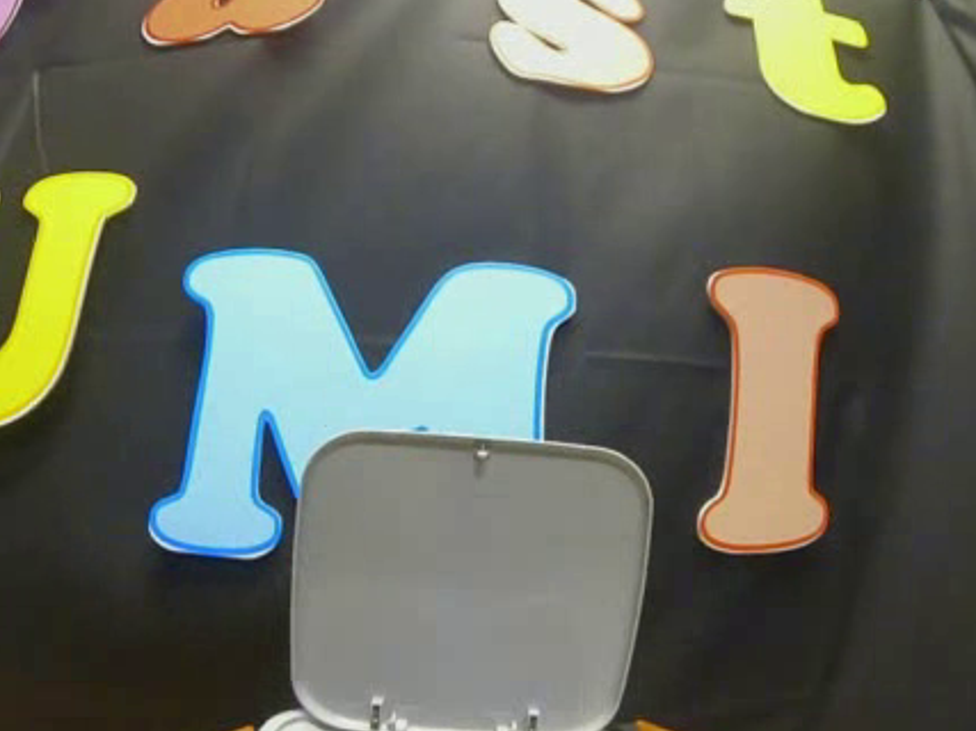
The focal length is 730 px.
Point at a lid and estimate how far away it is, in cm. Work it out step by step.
Position in the image: (472, 540)
Endpoints: (294, 578), (641, 601)
Size in pixels = √((641 - 294)² + (601 - 578)²) = 348 px
Actual size ≈ 20.0 cm
Depth = focal length · actual size / size in pixels = 730 · 20.0 / 348 = 42.0 cm
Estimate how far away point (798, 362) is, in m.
0.669
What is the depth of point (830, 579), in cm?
67.8
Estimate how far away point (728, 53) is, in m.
0.736
